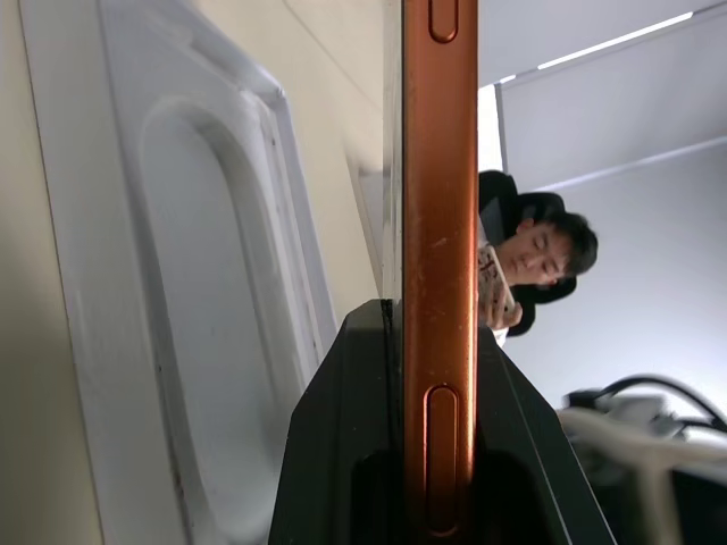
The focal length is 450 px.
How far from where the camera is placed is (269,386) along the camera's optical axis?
153mm

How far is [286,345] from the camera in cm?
16.8

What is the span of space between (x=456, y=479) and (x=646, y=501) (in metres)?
0.139

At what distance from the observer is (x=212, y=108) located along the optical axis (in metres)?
0.158

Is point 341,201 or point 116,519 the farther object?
point 341,201

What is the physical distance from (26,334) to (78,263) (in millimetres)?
18

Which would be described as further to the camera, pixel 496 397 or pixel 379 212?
pixel 379 212

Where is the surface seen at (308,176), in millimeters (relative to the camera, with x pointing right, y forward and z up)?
(-29, 236, 51)

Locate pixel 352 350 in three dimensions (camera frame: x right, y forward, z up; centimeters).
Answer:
(-0.2, 7.3, -1.3)

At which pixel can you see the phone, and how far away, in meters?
(440, 169), 0.057 meters

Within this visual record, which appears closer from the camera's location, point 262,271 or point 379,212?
point 262,271

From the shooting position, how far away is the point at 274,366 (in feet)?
0.517

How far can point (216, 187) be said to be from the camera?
5.90 inches

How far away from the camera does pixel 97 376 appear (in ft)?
0.294

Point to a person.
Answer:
[534, 266]

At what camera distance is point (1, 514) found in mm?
69

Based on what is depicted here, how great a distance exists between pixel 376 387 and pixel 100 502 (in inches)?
2.38

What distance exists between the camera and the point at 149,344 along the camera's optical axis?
10.1 cm

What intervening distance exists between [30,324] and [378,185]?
11.20 inches
